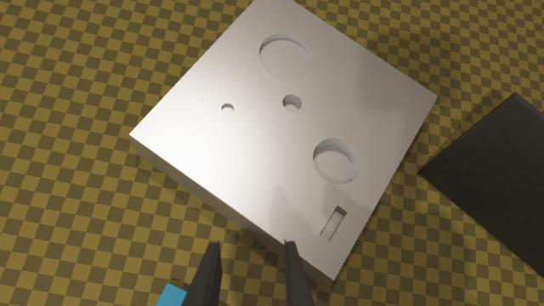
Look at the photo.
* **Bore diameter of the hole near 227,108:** 0.010 m
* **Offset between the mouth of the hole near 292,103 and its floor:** 0.011 m
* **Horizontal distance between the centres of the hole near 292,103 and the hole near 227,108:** 0.051 m
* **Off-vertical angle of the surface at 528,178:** 18 degrees
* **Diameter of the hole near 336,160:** 0.037 m
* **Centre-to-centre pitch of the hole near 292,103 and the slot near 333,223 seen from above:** 0.097 m
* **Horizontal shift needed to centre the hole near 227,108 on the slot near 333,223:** 0.114 m
